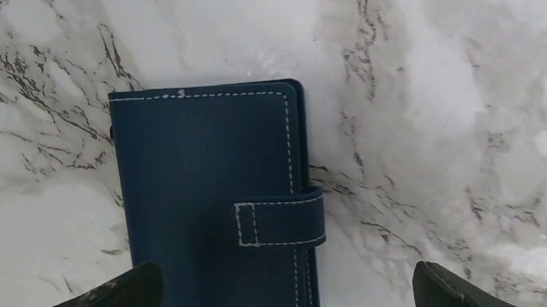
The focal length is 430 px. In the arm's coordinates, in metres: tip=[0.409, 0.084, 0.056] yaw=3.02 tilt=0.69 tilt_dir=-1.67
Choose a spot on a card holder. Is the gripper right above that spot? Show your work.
Card holder: at (223, 199)
Where the gripper would land: (293, 254)
Gap right in the image ≈ -0.027 m
Gap up in the image ≈ 0.022 m
Image right, in the arm's axes = (cos(yaw), sin(yaw)) = (cos(3.02), sin(3.02)) = (-0.993, 0.121)
Image up, in the arm's axes = (-sin(yaw), cos(yaw)) = (-0.121, -0.993)
Move = gap right × image right + gap up × image up = -0.027 × (-0.993, 0.121) + 0.022 × (-0.121, -0.993) = (0.024, -0.025) m
Target = tip + move = (0.409, 0.084) + (0.024, -0.025) = (0.433, 0.059) m
Distance to move = √(0.024² + (-0.025)²) = 0.035 m
Lined up (within 0.02 m)? 0.035 ≥ 0.02, so no
